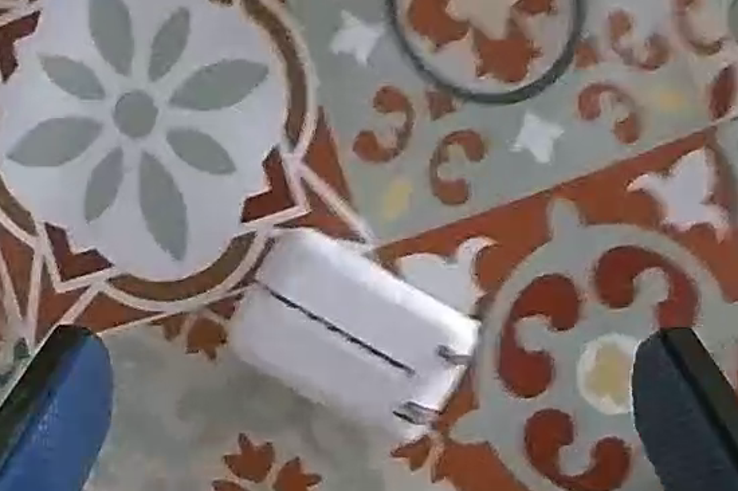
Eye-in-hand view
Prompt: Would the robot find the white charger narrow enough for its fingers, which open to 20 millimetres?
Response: no

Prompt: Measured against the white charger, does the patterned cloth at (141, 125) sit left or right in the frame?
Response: left

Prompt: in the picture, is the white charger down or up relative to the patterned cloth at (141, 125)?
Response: down

